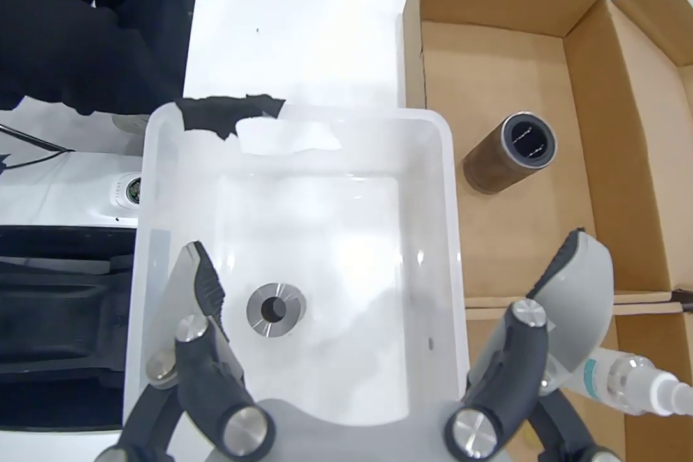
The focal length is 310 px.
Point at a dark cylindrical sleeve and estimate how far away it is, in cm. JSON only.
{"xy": [512, 151], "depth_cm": 24.1}
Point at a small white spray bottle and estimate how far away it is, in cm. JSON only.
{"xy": [640, 387], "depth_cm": 17.8}
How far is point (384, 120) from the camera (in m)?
0.210
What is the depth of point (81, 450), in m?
0.394
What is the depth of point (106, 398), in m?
0.477
